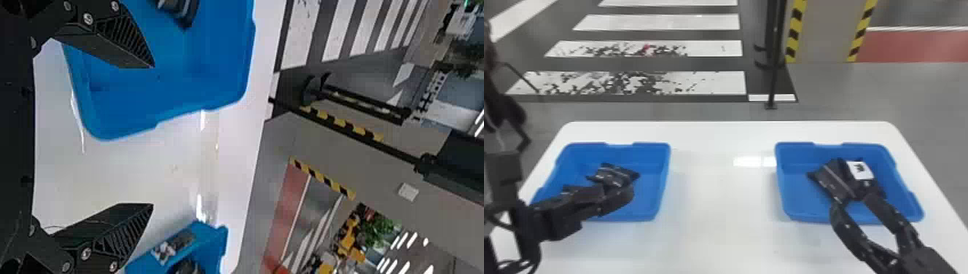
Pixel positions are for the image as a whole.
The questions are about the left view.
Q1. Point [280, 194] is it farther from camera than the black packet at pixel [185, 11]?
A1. Yes.

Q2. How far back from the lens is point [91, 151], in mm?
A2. 337 millimetres.

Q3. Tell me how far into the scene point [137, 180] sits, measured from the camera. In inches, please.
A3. 16.3 inches.

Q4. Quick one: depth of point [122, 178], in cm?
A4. 39.2 centimetres.

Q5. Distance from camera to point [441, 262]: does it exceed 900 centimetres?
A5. No.

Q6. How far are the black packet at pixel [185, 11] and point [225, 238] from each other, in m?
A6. 0.484 metres.

